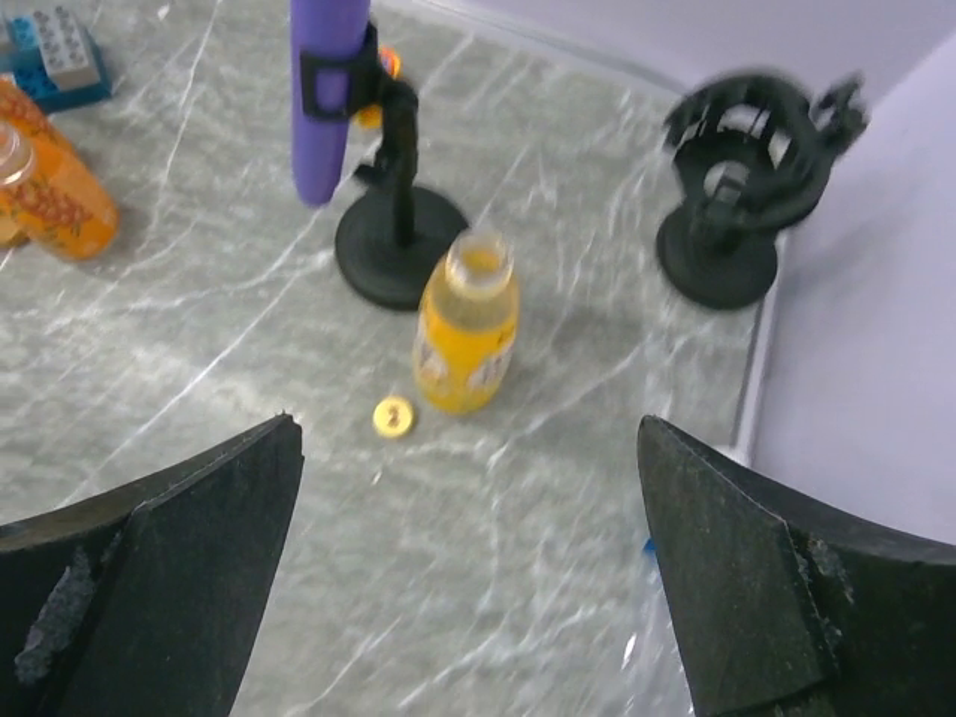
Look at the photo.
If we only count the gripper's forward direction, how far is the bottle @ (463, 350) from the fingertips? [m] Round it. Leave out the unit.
0.13
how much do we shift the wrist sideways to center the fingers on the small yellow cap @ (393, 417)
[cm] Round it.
7 to the left
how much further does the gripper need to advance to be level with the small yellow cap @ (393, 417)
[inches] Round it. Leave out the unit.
7
